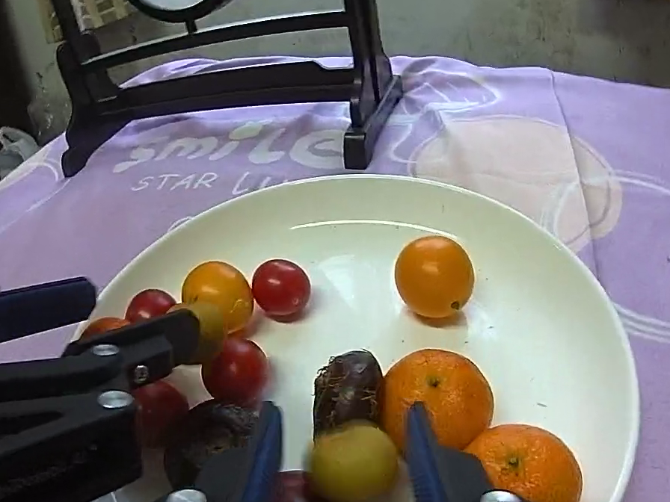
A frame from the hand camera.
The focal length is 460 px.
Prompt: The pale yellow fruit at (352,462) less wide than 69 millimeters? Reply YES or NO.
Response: YES

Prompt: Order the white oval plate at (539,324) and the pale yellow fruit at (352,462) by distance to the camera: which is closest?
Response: the pale yellow fruit

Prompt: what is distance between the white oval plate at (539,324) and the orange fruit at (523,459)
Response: about 9.3 centimeters

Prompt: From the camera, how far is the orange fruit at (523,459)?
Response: about 12.7 centimeters

